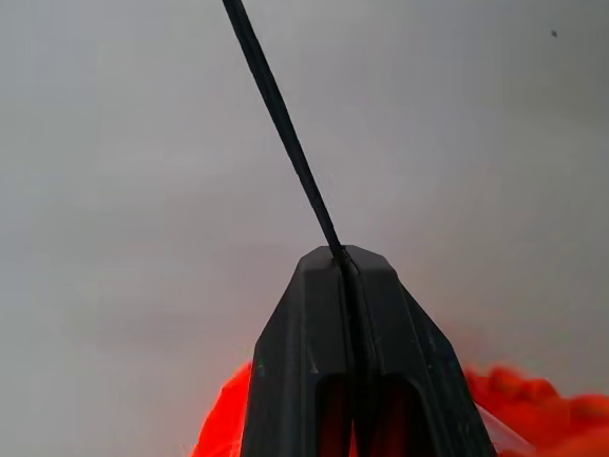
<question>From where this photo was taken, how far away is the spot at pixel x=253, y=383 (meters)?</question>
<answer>Approximately 0.062 metres.</answer>
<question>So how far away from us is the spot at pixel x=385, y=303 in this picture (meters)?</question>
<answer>Approximately 0.071 metres.</answer>
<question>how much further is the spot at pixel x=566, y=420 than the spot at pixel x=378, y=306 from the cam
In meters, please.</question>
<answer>Approximately 0.032 metres.</answer>
